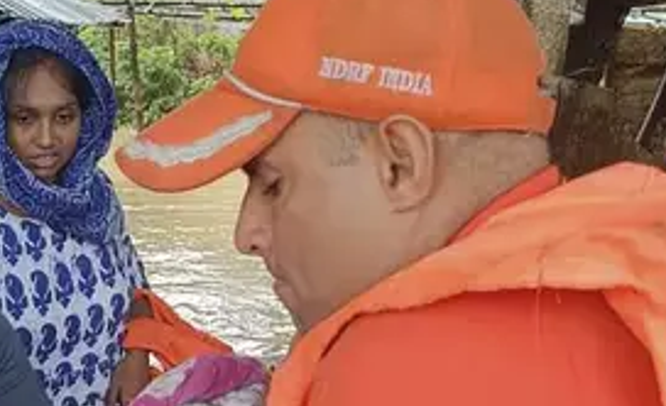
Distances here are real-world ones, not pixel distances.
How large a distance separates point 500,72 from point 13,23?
221cm

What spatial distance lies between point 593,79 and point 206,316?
4.80 meters

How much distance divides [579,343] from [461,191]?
0.24m

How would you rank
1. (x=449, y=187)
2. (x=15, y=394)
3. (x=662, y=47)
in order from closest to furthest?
(x=449, y=187) < (x=15, y=394) < (x=662, y=47)

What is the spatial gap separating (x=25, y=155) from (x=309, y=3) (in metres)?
2.05

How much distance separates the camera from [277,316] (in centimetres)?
888

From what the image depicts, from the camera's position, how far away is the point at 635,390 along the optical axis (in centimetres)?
99

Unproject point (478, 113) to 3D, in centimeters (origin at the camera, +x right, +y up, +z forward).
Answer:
(14, 8, 115)

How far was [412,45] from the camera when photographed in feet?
3.73

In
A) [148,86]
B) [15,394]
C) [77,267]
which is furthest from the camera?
[148,86]

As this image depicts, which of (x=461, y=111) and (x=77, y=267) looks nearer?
(x=461, y=111)

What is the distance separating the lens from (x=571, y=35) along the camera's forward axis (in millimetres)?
3494

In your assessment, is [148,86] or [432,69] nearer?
[432,69]

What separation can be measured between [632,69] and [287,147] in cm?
522

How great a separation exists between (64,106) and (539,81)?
2.10m

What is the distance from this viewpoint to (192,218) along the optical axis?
42.9ft

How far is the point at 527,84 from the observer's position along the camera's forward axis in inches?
47.0

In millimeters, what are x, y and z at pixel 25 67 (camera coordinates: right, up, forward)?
(-808, 358, 3105)

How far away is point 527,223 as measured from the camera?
1054mm

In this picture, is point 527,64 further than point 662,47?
No

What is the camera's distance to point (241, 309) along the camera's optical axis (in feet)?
29.7

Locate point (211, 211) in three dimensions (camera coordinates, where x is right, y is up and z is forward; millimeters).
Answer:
(-1385, -98, 13532)

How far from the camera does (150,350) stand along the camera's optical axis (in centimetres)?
316
